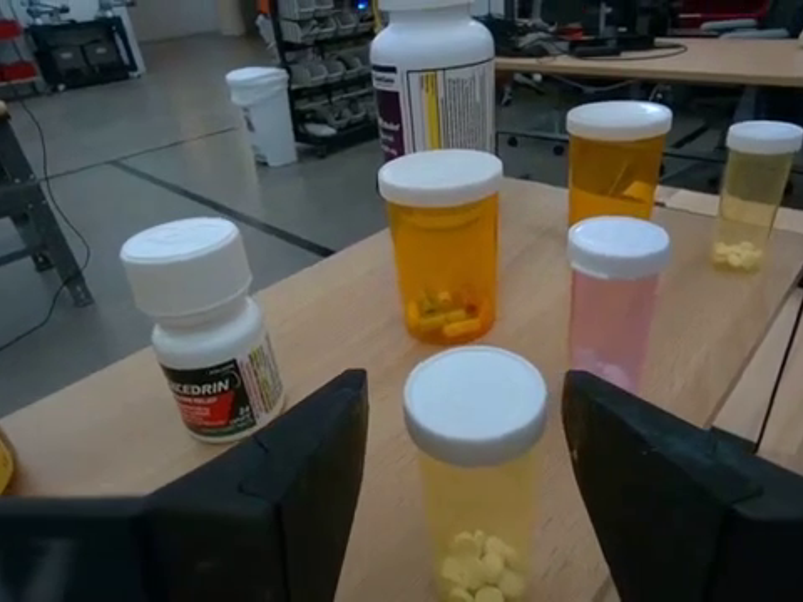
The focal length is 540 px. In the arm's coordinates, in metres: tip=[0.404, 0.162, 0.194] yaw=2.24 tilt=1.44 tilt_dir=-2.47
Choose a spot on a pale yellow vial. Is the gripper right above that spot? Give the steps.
Pale yellow vial: pixel (470, 519)
Where the gripper would land: (474, 400)
Offset right in the image ≈ -0.002 m
Offset up in the image ≈ -0.012 m
Image right, in the arm's axes = (cos(yaw), sin(yaw)) = (cos(2.24), sin(2.24)) = (-0.620, 0.784)
Image up, in the arm's axes = (-sin(yaw), cos(yaw)) = (-0.784, -0.620)
Move = offset right × image right + offset up × image up = -0.002 × (-0.620, 0.784) + (-0.012) × (-0.784, -0.620) = (0.011, 0.006) m
Goal = tip + move = (0.404, 0.162) + (0.011, 0.006) = (0.415, 0.168) m
Distance to move = √(0.011² + 0.006²) = 0.013 m
Lined up (within 0.02 m)? 0.013 < 0.02, so yes
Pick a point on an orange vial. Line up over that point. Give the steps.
Orange vial: pixel (442, 243)
Where the gripper would land: (474, 400)
Offset right in the image ≈ -0.004 m
Offset up in the image ≈ 0.094 m
Image right, in the arm's axes = (cos(yaw), sin(yaw)) = (cos(2.24), sin(2.24)) = (-0.620, 0.784)
Image up, in the arm's axes = (-sin(yaw), cos(yaw)) = (-0.784, -0.620)
Move = offset right × image right + offset up × image up = -0.004 × (-0.620, 0.784) + 0.094 × (-0.784, -0.620) = (-0.071, -0.061) m
Goal = tip + move = (0.404, 0.162) + (-0.071, -0.061) = (0.333, 0.101) m
Distance to move = √((-0.071)² + (-0.061)²) = 0.094 m
Already lined up (within 0.02 m)? 0.094 ≥ 0.02, so no
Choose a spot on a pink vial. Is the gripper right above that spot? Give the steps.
Pink vial: pixel (616, 310)
Where the gripper would land: (474, 400)
Offset right in the image ≈ 0.043 m
Offset up in the image ≈ 0.045 m
Image right, in the arm's axes = (cos(yaw), sin(yaw)) = (cos(2.24), sin(2.24)) = (-0.620, 0.784)
Image up, in the arm's axes = (-sin(yaw), cos(yaw)) = (-0.784, -0.620)
Move = offset right × image right + offset up × image up = 0.043 × (-0.620, 0.784) + 0.045 × (-0.784, -0.620) = (-0.062, 0.006) m
Goal = tip + move = (0.404, 0.162) + (-0.062, 0.006) = (0.342, 0.168) m
Distance to move = √((-0.062)² + 0.006²) = 0.062 m
Lined up (within 0.02 m)? 0.062 ≥ 0.02, so no
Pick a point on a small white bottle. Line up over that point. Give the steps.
Small white bottle: pixel (204, 326)
Where the gripper would land: (474, 400)
Offset right in the image ≈ -0.075 m
Offset up in the image ≈ 0.049 m
Image right, in the arm's axes = (cos(yaw), sin(yaw)) = (cos(2.24), sin(2.24)) = (-0.620, 0.784)
Image up, in the arm's axes = (-sin(yaw), cos(yaw)) = (-0.784, -0.620)
Move = offset right × image right + offset up × image up = -0.075 × (-0.620, 0.784) + 0.049 × (-0.784, -0.620) = (0.008, -0.089) m
Goal = tip + move = (0.404, 0.162) + (0.008, -0.089) = (0.412, 0.073) m
Distance to move = √(0.008² + (-0.089)²) = 0.089 m
Already lined up (within 0.02 m)? 0.089 ≥ 0.02, so no
